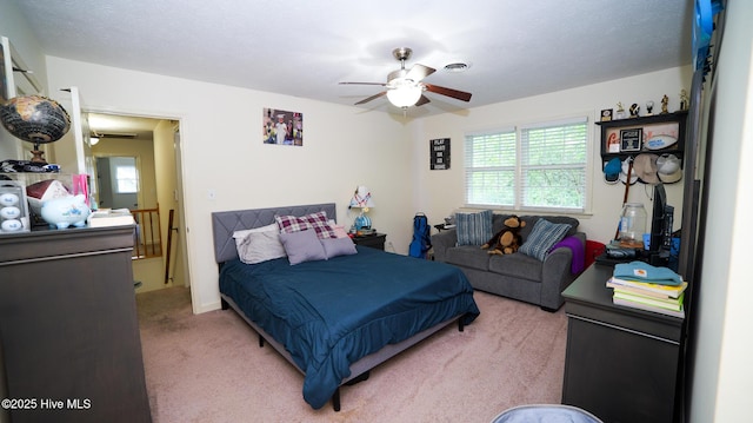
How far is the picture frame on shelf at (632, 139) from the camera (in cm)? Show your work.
Endpoints: (631, 128), (631, 151)
Actual span: about 25.8 cm
Span in the image = 151 - 128 = 23 px
Focal length: about 320 px
Depth = focal length * actual span / span in the image = 320 * 25.8 / 23 = 359.0 cm
